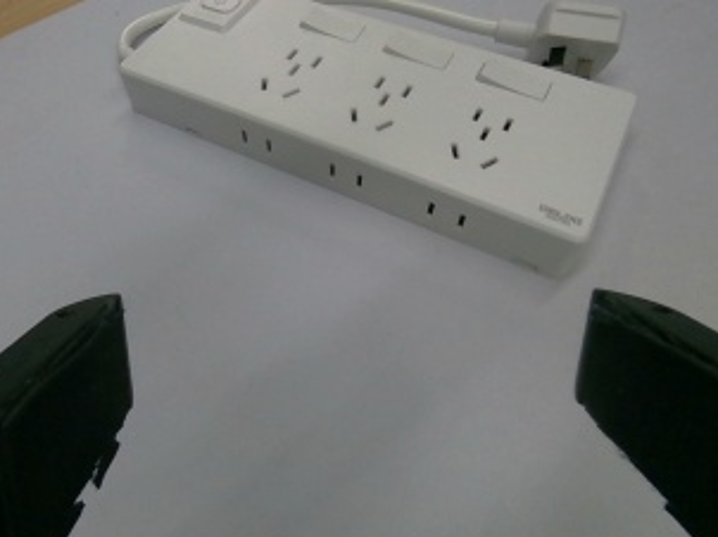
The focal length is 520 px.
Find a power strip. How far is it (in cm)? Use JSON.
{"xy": [462, 136], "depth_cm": 20.4}
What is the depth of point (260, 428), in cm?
17.6
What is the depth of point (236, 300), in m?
0.201
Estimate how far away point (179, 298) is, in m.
0.204
